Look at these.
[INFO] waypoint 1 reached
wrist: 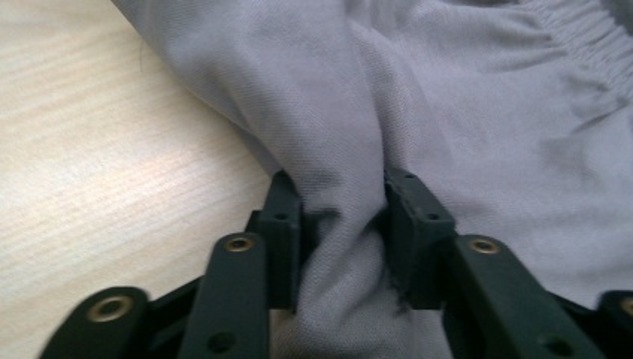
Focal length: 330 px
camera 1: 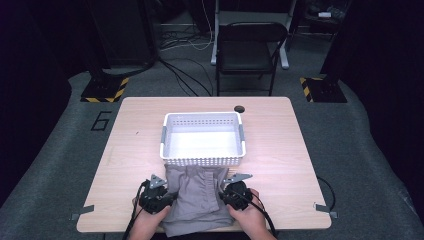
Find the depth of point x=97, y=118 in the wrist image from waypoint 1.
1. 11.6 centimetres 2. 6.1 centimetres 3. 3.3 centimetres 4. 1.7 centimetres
1. 11.6 centimetres
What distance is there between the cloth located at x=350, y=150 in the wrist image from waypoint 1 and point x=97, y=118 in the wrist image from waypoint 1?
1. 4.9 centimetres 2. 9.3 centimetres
2. 9.3 centimetres
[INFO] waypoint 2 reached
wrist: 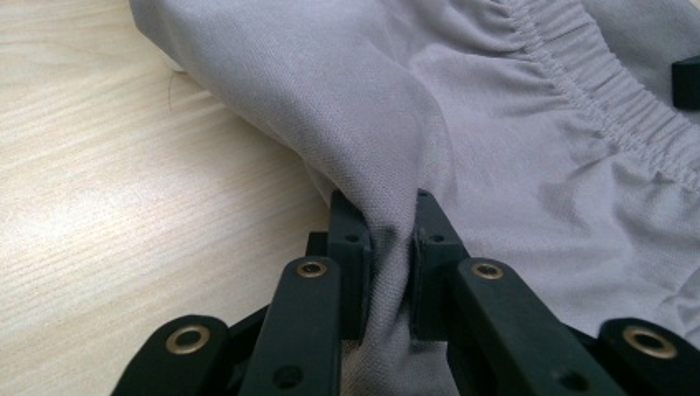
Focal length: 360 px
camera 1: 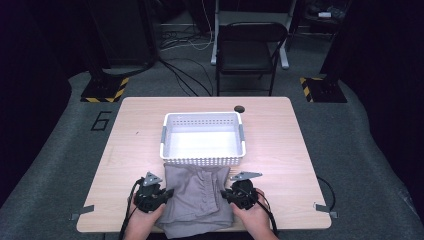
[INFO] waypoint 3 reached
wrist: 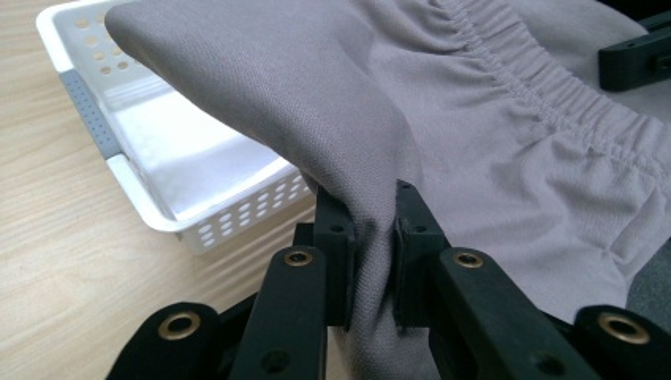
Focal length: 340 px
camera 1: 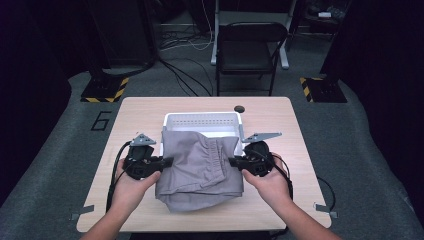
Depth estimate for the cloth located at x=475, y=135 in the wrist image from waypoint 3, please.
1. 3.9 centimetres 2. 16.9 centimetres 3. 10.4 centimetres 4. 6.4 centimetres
2. 16.9 centimetres
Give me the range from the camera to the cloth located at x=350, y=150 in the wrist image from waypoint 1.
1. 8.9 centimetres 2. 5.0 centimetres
1. 8.9 centimetres
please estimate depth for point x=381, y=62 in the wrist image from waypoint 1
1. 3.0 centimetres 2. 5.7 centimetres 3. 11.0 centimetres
3. 11.0 centimetres
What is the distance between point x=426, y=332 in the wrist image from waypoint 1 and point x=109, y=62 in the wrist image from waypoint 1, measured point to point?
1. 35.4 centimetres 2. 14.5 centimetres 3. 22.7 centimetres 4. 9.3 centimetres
2. 14.5 centimetres
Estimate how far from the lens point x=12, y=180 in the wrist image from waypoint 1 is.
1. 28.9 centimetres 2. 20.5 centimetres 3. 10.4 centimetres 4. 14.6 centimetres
3. 10.4 centimetres
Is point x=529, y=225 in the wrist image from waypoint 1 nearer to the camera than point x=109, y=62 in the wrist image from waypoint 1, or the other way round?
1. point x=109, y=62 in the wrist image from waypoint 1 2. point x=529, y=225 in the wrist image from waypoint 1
2. point x=529, y=225 in the wrist image from waypoint 1
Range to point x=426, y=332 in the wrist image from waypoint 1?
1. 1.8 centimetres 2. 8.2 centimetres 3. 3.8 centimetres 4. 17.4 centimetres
2. 8.2 centimetres
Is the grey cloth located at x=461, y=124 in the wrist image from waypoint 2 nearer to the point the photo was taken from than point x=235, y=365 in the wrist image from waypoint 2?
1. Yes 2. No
2. No
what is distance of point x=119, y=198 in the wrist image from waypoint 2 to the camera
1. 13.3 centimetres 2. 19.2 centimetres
1. 13.3 centimetres
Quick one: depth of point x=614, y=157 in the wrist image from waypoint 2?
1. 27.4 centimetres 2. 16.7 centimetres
2. 16.7 centimetres
